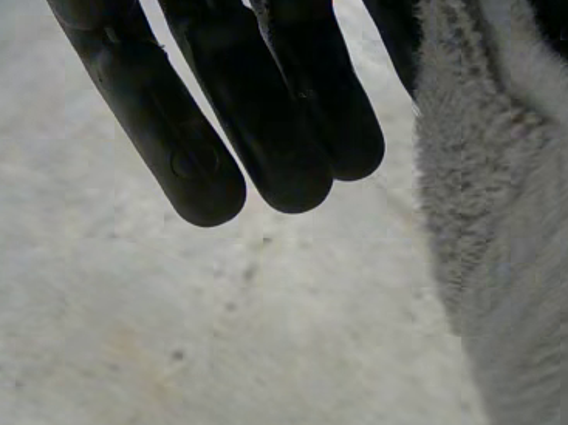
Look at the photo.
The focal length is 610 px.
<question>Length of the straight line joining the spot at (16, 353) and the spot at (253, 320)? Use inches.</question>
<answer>approx. 9.0 in</answer>
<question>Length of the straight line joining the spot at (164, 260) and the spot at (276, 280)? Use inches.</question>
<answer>approx. 4.6 in</answer>
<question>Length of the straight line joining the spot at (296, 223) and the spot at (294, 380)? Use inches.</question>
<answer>approx. 6.1 in</answer>
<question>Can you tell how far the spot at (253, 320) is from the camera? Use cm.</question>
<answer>approx. 56.0 cm</answer>
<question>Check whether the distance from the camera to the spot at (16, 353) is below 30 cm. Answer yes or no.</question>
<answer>no</answer>
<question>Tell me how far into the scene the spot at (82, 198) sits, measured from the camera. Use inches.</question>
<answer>approx. 26.6 in</answer>
